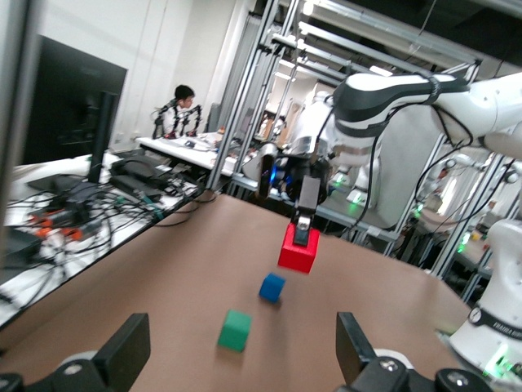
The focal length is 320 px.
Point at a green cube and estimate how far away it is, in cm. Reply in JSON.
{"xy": [234, 329], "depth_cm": 58.6}
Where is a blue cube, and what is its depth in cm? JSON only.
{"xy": [272, 287], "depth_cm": 80.3}
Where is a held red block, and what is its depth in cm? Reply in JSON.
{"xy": [299, 251], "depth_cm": 55.7}
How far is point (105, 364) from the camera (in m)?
0.11
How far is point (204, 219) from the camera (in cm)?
117.3
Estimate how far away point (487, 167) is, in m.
1.49
